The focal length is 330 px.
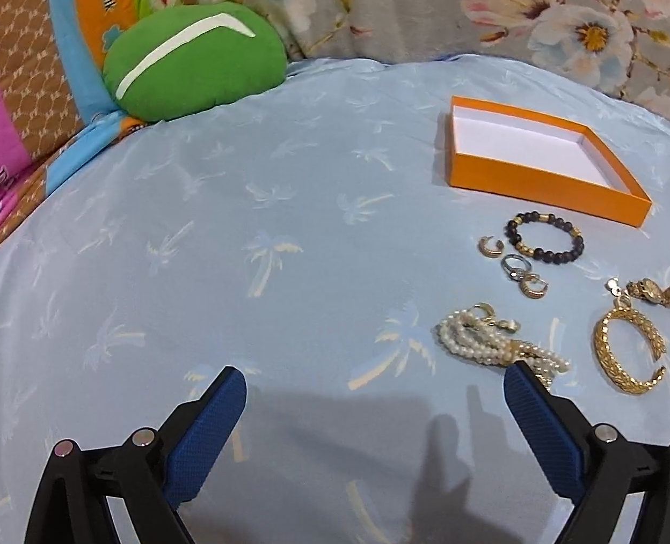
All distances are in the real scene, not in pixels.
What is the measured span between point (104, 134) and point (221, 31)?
279 mm

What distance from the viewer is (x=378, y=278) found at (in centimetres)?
19.4

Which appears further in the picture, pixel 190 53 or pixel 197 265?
pixel 190 53

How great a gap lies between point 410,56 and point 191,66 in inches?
16.20

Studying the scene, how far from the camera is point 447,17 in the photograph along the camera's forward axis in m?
0.451

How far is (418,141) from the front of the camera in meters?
0.334

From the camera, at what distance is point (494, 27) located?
1.414ft

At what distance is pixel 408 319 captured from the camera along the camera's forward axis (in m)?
0.172

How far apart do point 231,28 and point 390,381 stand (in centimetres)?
65.0

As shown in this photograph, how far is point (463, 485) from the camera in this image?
10.9cm

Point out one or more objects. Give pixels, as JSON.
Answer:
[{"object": "pearl bracelet", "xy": [485, 338]}]

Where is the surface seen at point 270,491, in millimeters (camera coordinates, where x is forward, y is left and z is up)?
(114, 30, -91)

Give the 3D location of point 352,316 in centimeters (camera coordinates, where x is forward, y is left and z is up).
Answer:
(17.6, -1.0, -2.4)

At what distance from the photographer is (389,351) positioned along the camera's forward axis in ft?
0.523

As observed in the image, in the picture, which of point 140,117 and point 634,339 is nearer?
point 634,339

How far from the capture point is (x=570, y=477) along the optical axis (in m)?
0.053

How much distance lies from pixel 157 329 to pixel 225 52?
0.527 meters

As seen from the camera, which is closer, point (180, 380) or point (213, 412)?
point (213, 412)
